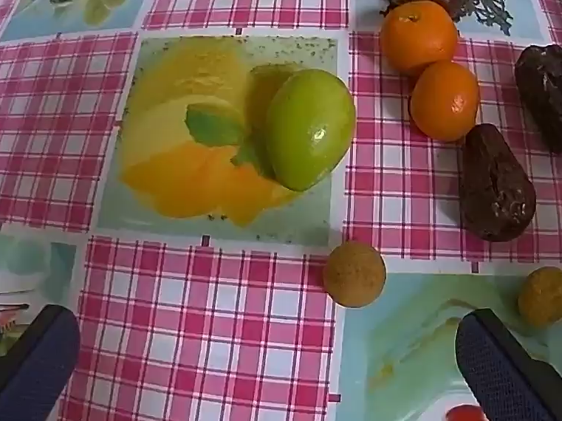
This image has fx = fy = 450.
Operator: Which object would measure longer with a ruler, the large green fruit near x=312, y=111 or the small yellow-brown fruit near x=357, y=274? Return JSON.
Robot: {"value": "large green fruit"}
Operator: I need the image direction: is the large green fruit near x=312, y=111 up or down from the small yellow-brown fruit near x=357, y=274 in this shot? Return JSON.
Robot: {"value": "up"}
